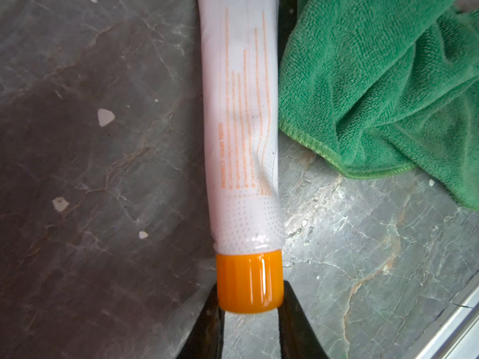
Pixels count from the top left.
Input: Of the two sideways gaps around the green cloth at column 401, row 75, is the gap to the left border the smaller one?
Output: No
Input: If the photo were flipped upside down, which of the orange cap at column 249, row 275 or the tube would end up nearer the bottom edge?
Output: The tube
